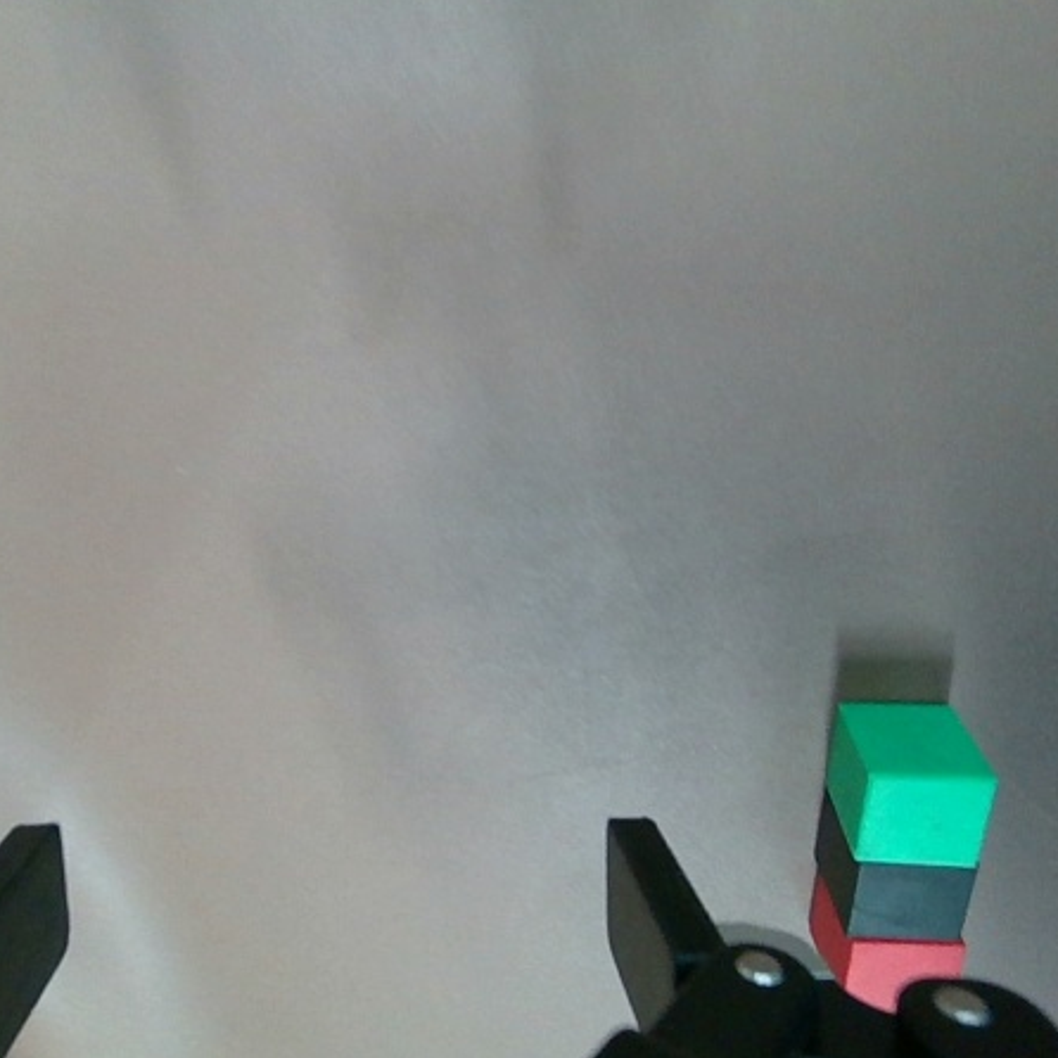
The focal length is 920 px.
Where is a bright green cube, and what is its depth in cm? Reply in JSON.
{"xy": [909, 781], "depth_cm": 25.4}
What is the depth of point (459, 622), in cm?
29.6
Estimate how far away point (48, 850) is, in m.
0.142
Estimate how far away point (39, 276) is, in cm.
26.2
